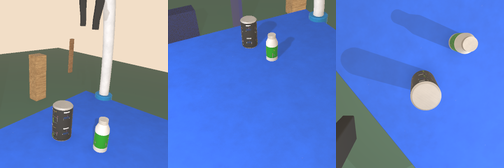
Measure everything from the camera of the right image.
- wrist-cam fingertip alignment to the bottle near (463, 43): Right 9.0 cm; up 3.5 cm
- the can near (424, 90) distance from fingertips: 24.6 cm
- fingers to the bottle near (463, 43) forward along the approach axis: 25.4 cm
